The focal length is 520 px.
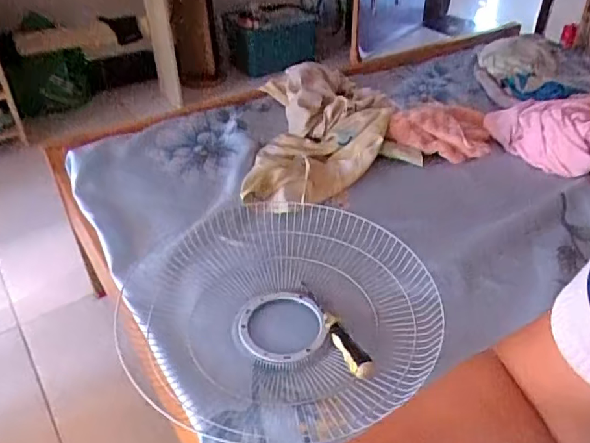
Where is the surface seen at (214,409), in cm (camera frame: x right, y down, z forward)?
(-9.8, 23.0, 64.4)

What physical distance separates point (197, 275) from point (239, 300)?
7.5 centimetres

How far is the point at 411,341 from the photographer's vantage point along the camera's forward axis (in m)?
0.697

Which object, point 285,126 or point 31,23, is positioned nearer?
point 285,126

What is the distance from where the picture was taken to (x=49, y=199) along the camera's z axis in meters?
1.600

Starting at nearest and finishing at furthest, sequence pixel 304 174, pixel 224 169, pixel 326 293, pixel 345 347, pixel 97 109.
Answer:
1. pixel 345 347
2. pixel 326 293
3. pixel 304 174
4. pixel 224 169
5. pixel 97 109

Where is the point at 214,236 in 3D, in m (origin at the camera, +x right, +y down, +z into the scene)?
(-0.129, 0.024, 0.849)

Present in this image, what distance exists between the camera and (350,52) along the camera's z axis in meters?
2.372

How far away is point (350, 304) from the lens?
0.763 metres

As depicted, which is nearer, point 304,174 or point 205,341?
point 205,341

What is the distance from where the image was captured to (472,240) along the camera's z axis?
87.6 centimetres

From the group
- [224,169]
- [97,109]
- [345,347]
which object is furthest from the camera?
[97,109]

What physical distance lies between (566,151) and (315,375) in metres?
0.715

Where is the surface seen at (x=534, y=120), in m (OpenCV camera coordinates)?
(0.507, -0.214, 1.070)

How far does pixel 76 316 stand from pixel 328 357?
68.2 centimetres

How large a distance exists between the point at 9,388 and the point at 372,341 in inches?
31.12

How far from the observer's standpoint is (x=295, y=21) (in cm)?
234.1

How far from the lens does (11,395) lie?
1083 mm

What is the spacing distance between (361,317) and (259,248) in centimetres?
20.1

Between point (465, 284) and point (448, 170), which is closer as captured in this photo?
point (465, 284)

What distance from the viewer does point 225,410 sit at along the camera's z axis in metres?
0.643

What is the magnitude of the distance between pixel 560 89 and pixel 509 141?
1.056ft

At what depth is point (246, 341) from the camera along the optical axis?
71.7 cm
